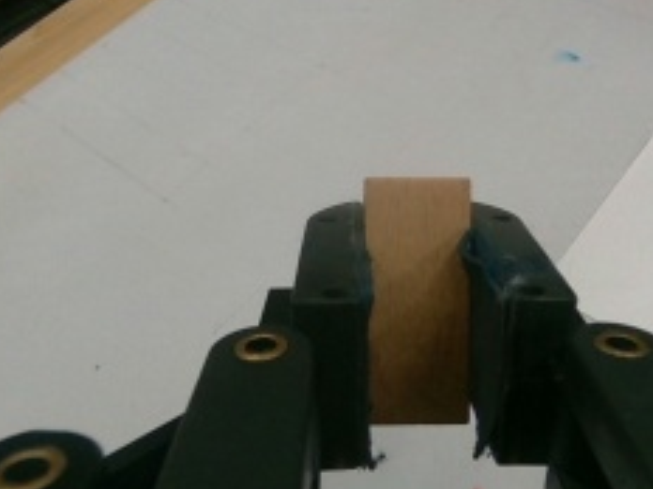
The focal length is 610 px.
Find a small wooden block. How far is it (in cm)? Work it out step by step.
Pixel: (415, 206)
Edge pixels: (416, 181), (416, 422)
Size in pixels = 422 − 181 = 241 px
Real size ≈ 3.9 cm
Distance = focal length × real size ÷ size in pixels = 610 × 3.9 ÷ 241 = 9.9 cm
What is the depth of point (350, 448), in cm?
8.3
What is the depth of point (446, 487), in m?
0.218
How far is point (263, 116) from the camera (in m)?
0.333
